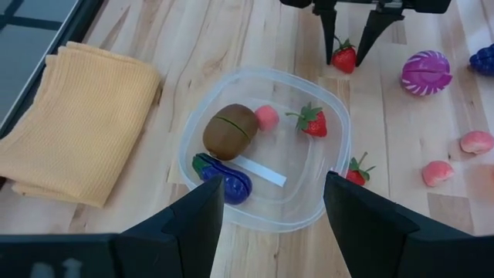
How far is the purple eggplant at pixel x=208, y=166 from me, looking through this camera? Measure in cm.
Its depth is about 26.8 cm.

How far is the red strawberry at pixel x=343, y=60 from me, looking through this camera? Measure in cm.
Its depth is about 33.7 cm.

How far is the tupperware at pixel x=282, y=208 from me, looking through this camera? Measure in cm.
Its depth is about 27.6 cm.

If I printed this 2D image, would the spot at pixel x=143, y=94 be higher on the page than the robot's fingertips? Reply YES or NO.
YES.

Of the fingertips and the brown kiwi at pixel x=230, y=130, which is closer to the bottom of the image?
The fingertips are nearer the bottom of the image than the brown kiwi at pixel x=230, y=130.

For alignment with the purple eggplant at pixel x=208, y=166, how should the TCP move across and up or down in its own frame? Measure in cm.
In the gripper's own frame, pointing the fingers straight at the purple eggplant at pixel x=208, y=166 calls for a shift of 5.4 cm to the left and 6.1 cm down.

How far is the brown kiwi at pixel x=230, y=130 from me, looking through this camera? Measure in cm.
Its depth is about 26.1 cm.

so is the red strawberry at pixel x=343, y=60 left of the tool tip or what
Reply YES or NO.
NO

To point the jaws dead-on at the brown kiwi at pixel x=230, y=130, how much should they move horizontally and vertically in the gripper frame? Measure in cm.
In the end effector's frame, pointing the fingers straight at the brown kiwi at pixel x=230, y=130 calls for a shift of 3.1 cm to the left and 2.3 cm down.

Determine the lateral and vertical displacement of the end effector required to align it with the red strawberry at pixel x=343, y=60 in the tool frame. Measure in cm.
The in-plane displacement from the gripper axis to the red strawberry at pixel x=343, y=60 amounts to 11.7 cm to the right and 4.3 cm up.

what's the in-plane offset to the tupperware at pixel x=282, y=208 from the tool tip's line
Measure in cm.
Move 2.5 cm to the right and 10.8 cm down to align with the tupperware at pixel x=282, y=208.

